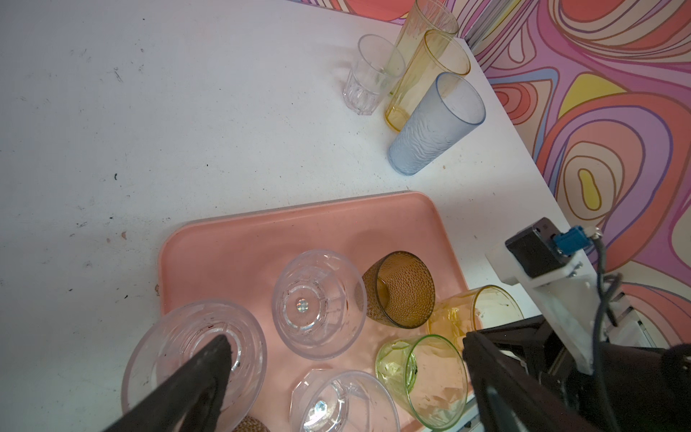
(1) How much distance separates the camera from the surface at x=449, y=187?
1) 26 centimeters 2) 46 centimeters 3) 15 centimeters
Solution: 2) 46 centimeters
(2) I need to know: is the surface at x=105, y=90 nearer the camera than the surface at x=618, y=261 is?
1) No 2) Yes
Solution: 2) Yes
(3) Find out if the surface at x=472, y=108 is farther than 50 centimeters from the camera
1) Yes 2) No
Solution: 2) No
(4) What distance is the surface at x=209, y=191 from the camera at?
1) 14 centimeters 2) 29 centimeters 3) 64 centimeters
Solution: 2) 29 centimeters
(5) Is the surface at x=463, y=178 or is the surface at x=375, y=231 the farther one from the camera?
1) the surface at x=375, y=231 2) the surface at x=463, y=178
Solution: 2) the surface at x=463, y=178
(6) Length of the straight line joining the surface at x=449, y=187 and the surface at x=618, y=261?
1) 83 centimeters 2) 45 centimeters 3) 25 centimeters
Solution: 2) 45 centimeters
